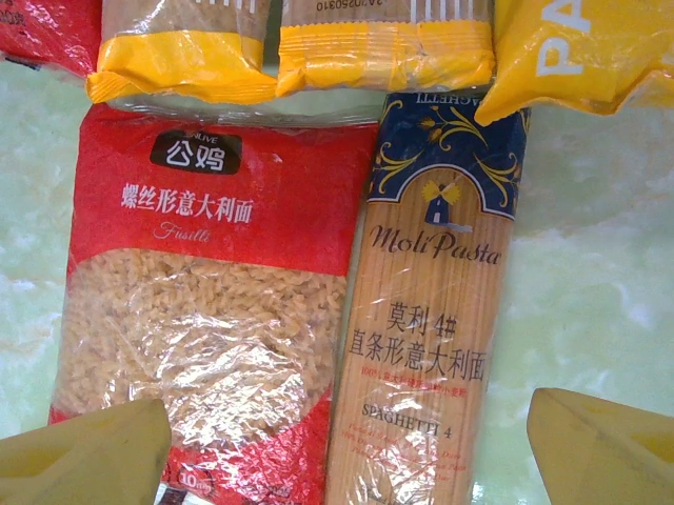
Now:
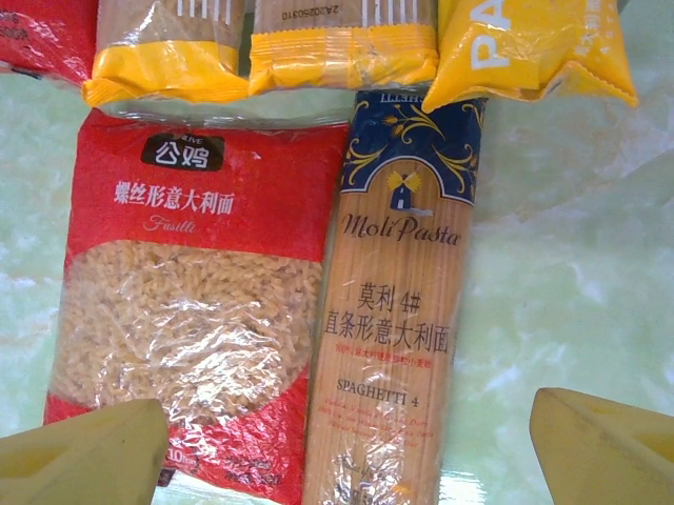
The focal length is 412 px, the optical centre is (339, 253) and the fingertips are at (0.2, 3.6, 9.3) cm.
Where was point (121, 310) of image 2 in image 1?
[130, 324]
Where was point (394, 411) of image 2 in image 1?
[425, 442]
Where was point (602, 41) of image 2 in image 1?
out of view
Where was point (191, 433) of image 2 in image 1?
[205, 458]
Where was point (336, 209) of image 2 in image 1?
[363, 219]
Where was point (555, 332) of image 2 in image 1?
[596, 358]
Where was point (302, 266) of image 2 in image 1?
[326, 281]
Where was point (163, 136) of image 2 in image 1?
[174, 133]
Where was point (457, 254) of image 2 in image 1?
[497, 273]
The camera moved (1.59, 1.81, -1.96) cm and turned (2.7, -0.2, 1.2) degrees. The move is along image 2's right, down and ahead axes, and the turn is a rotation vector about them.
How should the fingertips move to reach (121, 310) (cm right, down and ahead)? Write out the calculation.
Same point in image 1: (130, 324)
Lens distortion: small
Corrected for the turn = (130, 324) rotated by (-2.7, 0.2, -1.2) degrees = (132, 348)
Shift in y = 348 - 310 = 38 px
Pixels from centre = 348 - 253 = 95 px
Depth = (focal length * move down - pixels from centre * move ahead) / shift = (412 * 1.81 - 95 * (-1.96)) / 38 = (745.72 - (-186.2)) / 38 = 931.92 / 38 = 24.5 cm
Right of the camera ≈ -13.1 cm
Down from the camera ≈ 3.5 cm
From the fingertips = (right, down, depth) - fingertips = (-13.1, 3.5, 24.5) - (0.2, 3.6, 9.3) = (-13.3, -0.1, 15.2) cm
Between the fingers? no
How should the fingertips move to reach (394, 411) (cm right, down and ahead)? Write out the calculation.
Same point in image 1: (425, 442)
Lens distortion: small
Corrected for the turn = (425, 442) rotated by (-2.7, 0.2, -1.2) degrees = (433, 464)
Shift in y = 464 - 411 = 53 px
Pixels from centre = 464 - 253 = 211 px
Depth = (focal length * move down - pixels from centre * move ahead) / shift = (412 * 1.81 - 211 * (-1.96)) / 53 = (745.72 - (-413.56)) / 53 = 1159.28 / 53 = 21.9 cm
Right of the camera = (x - centre x) * depth / focal length = (394 - 339) * 21.9 / 412 = 2.9 cm
Down from the camera = (y - centre y) * depth / focal length = (411 - 253) * 21.9 / 412 = 8.4 cm
From the fingertips = (right, down, depth) - fingertips = (2.9, 8.4, 21.9) - (0.2, 3.6, 9.3) = (2.7, 4.8, 12.6) cm
Between the fingers? no
